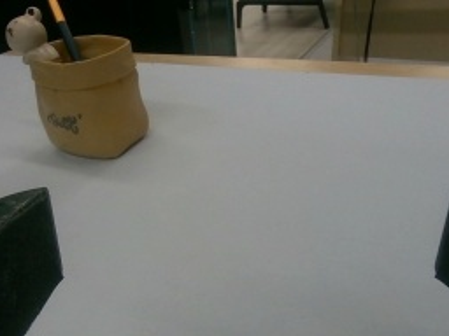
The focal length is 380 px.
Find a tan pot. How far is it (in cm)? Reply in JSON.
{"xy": [88, 97], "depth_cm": 27.0}
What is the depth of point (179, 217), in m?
0.23
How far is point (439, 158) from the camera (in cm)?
25.3
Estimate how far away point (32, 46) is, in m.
0.27
